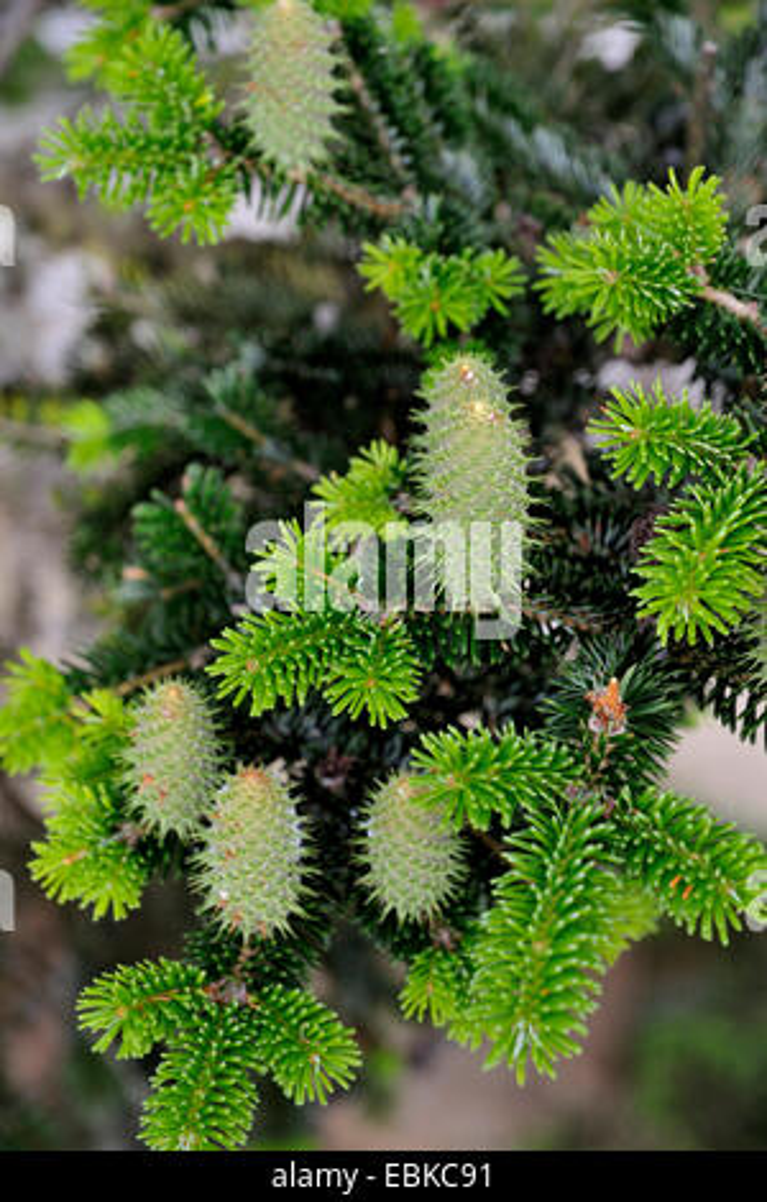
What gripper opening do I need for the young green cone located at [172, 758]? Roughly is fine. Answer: approx. 4 centimeters
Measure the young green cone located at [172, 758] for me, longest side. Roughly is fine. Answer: approx. 6 centimeters
